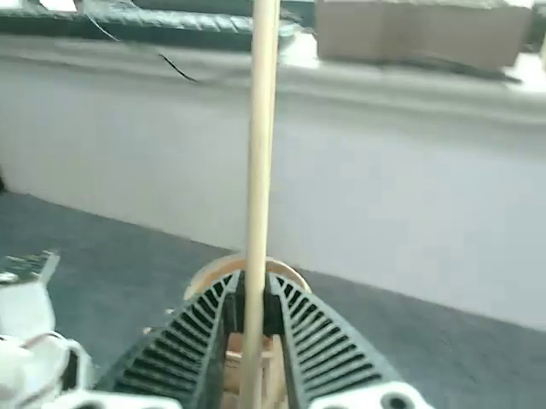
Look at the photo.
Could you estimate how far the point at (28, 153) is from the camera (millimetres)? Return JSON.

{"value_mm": 644}

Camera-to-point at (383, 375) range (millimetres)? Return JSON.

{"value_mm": 81}

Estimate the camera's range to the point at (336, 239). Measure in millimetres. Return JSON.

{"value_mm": 491}

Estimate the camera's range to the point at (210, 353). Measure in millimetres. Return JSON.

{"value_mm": 88}

